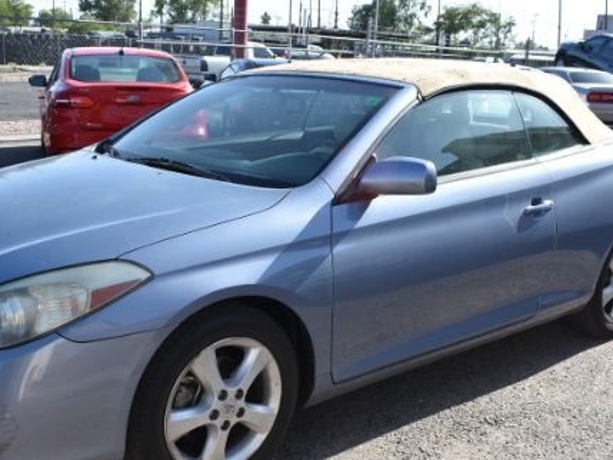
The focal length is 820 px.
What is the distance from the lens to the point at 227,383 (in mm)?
2850

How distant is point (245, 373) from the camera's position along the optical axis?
288 centimetres

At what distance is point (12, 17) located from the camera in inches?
631

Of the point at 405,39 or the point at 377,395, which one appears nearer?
the point at 377,395

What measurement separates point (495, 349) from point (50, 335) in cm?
293

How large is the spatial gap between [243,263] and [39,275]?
0.69m

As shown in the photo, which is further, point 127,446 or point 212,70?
point 212,70

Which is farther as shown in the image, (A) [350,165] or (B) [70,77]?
(B) [70,77]

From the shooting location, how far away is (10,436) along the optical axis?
2.38 m

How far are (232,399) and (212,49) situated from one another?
25.0 meters

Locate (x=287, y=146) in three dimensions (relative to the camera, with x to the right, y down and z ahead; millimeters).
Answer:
(-81, -360, 3568)

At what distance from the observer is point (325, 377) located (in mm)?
3180

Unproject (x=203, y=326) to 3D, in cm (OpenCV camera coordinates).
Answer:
(-34, 32, 271)

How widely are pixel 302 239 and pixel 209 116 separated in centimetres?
124

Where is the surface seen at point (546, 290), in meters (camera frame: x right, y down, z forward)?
(1.18, 0.30, 4.16)

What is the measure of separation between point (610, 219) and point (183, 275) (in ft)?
8.84

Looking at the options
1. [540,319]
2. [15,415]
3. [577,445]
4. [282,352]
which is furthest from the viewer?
[540,319]

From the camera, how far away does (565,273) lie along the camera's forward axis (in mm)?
4234

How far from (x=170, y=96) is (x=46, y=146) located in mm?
1448

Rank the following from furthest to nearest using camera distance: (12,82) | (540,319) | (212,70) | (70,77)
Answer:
(12,82) → (212,70) → (70,77) → (540,319)

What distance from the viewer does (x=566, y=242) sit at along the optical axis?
4.18 m

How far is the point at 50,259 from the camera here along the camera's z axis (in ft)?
8.39

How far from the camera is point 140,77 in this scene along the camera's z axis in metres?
9.21
